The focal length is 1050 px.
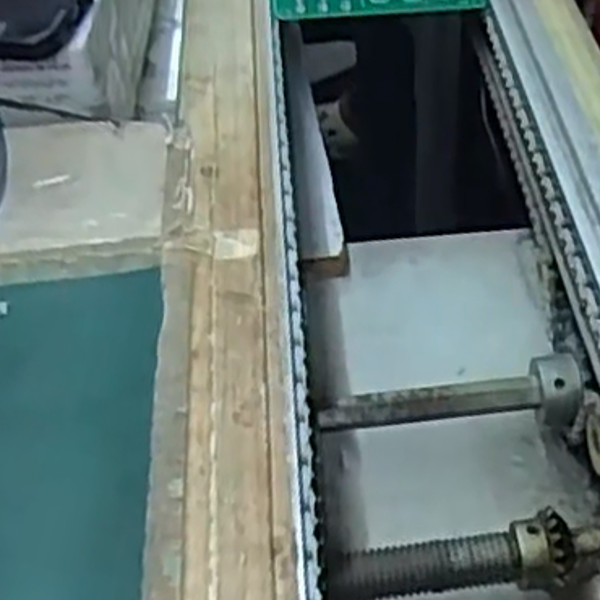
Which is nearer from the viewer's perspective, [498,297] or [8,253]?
[8,253]

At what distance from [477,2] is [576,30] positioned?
6.8cm

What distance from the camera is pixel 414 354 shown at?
55.2 centimetres

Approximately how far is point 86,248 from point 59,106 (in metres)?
0.106

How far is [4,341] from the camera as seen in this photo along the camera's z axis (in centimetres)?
41.4

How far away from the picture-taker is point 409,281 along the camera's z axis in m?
0.588

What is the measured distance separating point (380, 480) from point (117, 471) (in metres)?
0.167

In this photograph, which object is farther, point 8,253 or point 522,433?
point 522,433

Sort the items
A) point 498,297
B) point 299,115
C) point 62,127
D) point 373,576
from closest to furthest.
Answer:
point 373,576 < point 62,127 < point 498,297 < point 299,115

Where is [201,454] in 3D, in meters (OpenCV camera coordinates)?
(-0.032, 0.052, 0.366)

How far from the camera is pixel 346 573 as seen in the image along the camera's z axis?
41.9 centimetres

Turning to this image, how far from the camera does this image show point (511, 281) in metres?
0.579

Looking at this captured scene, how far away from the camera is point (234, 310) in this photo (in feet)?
1.367

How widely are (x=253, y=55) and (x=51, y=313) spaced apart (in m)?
0.197

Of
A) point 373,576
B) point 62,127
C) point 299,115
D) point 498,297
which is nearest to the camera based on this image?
point 373,576

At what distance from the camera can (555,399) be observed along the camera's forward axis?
476 millimetres

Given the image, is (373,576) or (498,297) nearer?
(373,576)

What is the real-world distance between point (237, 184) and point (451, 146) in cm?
47.6

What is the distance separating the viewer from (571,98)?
0.507 meters

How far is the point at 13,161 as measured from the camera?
0.487m

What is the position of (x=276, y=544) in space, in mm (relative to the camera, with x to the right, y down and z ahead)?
(-7, 78, 343)

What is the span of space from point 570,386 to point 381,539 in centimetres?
11.0

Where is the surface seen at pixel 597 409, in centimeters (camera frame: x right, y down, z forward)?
(12.4, 4.6, 42.8)
